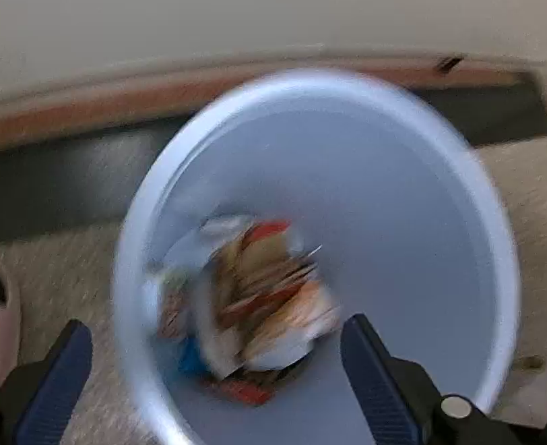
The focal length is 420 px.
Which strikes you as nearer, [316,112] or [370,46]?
[316,112]

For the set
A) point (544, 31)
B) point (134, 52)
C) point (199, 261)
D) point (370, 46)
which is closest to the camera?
point (134, 52)

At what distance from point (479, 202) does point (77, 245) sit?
38.4 centimetres

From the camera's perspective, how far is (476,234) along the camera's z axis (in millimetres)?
265

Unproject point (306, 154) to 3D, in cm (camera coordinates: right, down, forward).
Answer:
(2.5, -5.1, 30.7)

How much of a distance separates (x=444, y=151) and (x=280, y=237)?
19.1cm

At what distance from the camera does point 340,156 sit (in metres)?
0.304

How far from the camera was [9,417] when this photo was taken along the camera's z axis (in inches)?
2.50

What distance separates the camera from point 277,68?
0.496 metres

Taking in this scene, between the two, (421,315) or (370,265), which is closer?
(421,315)

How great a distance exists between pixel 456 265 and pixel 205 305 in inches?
8.63

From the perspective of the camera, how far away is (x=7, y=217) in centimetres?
39.2

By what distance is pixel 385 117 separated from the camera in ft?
0.829

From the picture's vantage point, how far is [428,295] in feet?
1.013

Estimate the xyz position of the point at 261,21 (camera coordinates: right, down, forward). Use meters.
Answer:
(-0.007, -0.199, 0.378)

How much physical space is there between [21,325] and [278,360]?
0.271 meters

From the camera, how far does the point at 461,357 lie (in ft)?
0.853

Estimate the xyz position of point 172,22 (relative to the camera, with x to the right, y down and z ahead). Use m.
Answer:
(-0.086, -0.181, 0.336)

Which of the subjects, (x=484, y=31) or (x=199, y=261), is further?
(x=484, y=31)

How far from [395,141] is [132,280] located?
190mm

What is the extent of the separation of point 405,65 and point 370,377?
593mm

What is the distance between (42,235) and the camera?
40.2 cm

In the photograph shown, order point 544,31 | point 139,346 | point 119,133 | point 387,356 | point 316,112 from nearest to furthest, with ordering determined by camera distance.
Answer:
1. point 387,356
2. point 139,346
3. point 316,112
4. point 119,133
5. point 544,31
